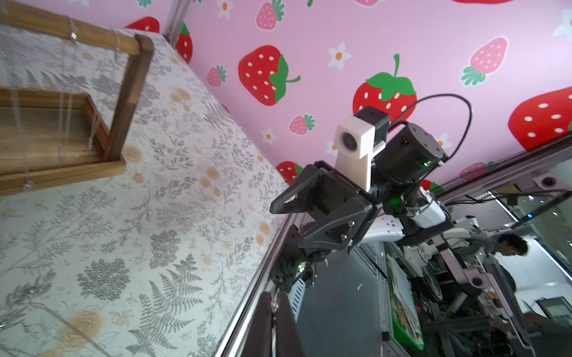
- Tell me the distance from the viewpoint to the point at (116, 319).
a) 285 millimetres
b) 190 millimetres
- a) 285 millimetres
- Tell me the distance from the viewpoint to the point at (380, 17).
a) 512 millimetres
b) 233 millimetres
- a) 512 millimetres
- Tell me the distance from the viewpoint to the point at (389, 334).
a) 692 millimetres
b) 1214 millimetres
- a) 692 millimetres
